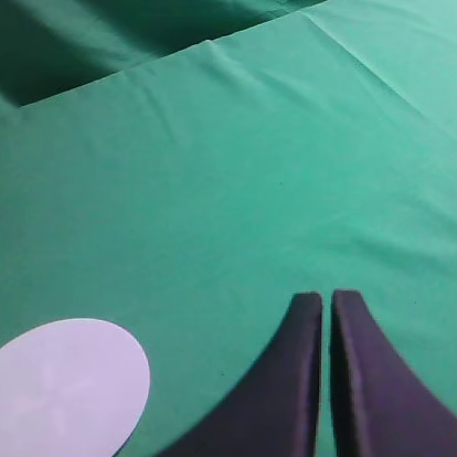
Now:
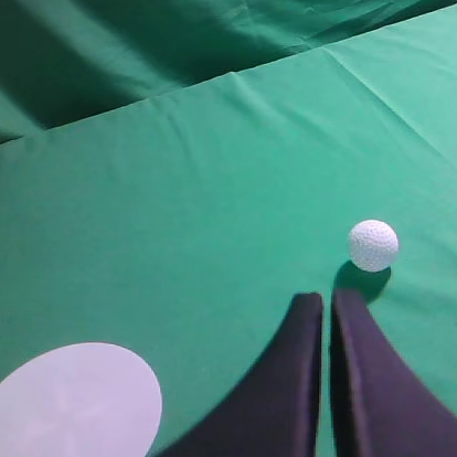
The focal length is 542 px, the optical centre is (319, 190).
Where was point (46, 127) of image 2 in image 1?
[19, 104]
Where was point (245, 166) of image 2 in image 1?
[225, 135]
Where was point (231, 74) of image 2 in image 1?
[207, 42]
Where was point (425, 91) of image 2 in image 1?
[406, 51]
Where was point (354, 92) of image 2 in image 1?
[334, 55]
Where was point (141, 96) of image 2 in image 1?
[116, 68]
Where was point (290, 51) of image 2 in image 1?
[267, 16]
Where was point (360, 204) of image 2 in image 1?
[343, 169]
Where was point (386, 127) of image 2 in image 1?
[367, 90]
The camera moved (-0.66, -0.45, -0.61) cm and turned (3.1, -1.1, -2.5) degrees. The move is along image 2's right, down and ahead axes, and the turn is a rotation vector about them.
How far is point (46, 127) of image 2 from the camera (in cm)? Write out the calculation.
Match in image 1: (19, 104)
Lens distortion: small
Corrected for the turn = (19, 104) rotated by (-3.1, 1.1, 2.5) degrees = (38, 122)
Shift in x = 38 − 46 = -8 px, too small to triangulate
Depth ≈ 67.5 cm
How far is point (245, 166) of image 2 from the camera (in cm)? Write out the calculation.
Match in image 1: (225, 135)
Lens distortion: small
Corrected for the turn = (225, 135) rotated by (-3.1, 1.1, 2.5) degrees = (238, 161)
Shift in x = 238 − 245 = -7 px, too small to triangulate
Depth ≈ 56.1 cm
